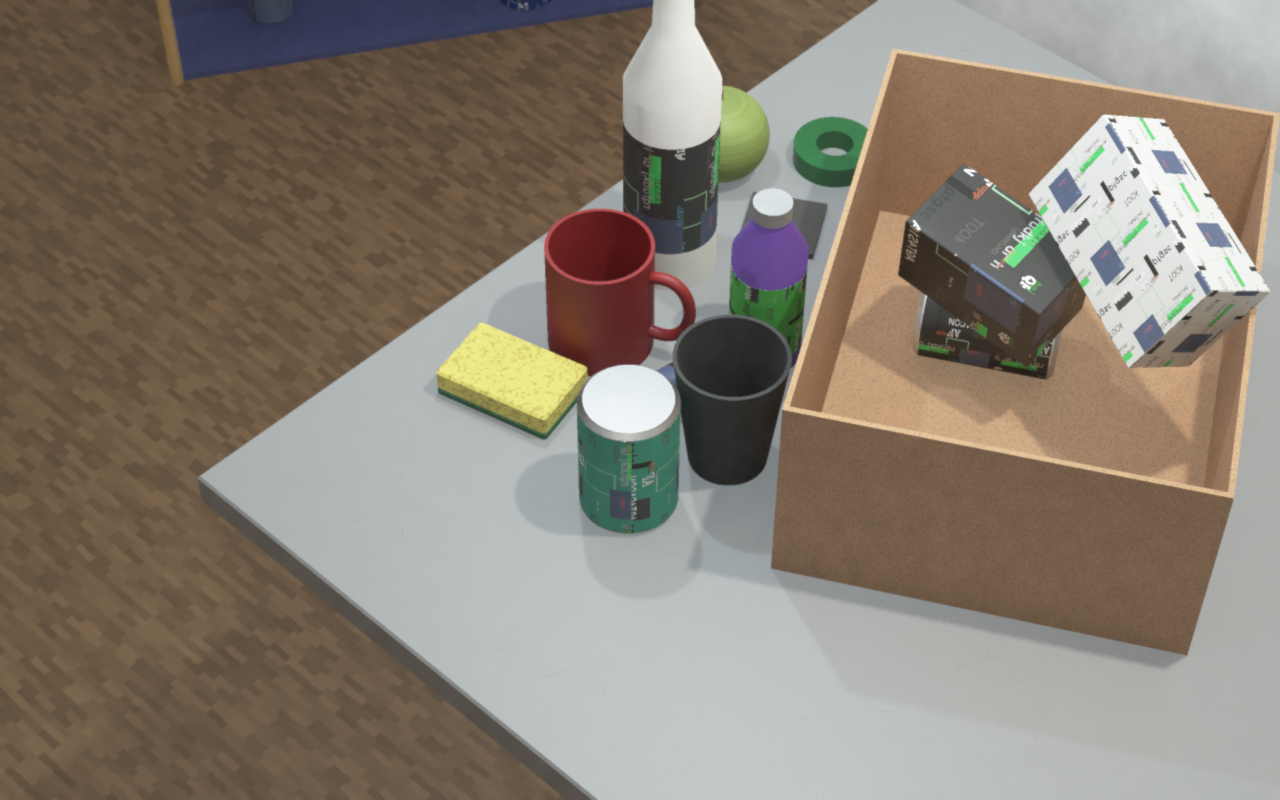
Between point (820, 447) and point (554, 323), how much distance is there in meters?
0.304

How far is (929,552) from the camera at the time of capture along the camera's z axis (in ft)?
5.259

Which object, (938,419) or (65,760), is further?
(65,760)

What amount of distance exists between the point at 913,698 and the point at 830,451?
0.604 feet

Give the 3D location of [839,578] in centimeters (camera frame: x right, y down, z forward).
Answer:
(14.4, 12.9, 164.9)

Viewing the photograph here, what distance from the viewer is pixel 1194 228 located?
5.193ft

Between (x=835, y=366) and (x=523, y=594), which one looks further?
(x=835, y=366)

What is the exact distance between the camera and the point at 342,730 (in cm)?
250.3

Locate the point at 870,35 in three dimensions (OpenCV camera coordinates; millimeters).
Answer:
(210, -332, 2085)

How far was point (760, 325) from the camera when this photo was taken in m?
1.681

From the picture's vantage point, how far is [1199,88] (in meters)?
2.060

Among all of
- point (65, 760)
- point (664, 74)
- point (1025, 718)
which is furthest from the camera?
point (65, 760)

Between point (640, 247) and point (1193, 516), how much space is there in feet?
1.624

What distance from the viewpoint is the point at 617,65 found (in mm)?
3287

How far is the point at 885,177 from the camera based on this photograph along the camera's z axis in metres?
1.892

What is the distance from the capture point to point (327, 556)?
1668 millimetres

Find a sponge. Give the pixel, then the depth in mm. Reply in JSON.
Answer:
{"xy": [511, 380], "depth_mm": 1754}

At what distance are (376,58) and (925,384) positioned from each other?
1697 millimetres

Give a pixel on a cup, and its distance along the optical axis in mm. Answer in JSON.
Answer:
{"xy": [730, 369], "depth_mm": 1716}
